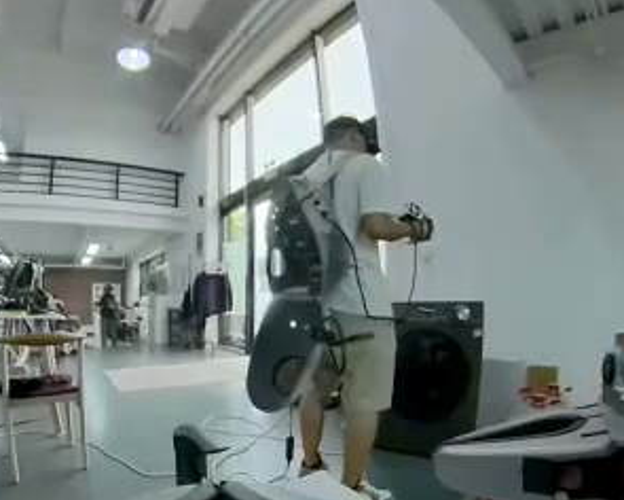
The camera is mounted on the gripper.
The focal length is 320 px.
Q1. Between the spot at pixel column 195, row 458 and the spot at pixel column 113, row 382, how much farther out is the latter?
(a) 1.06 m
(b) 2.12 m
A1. (b)

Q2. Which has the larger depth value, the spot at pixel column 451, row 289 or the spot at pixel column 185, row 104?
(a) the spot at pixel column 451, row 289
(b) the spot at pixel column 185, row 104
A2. (b)

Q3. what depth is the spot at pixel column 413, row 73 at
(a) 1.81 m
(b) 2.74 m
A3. (b)

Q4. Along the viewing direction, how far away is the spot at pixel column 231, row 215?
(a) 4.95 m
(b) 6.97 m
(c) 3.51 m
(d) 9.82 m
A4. (a)

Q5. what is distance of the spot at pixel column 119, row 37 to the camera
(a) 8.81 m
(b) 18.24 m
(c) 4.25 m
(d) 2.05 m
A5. (c)

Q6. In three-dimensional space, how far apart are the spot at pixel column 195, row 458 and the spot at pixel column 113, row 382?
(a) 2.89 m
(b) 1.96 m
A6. (a)

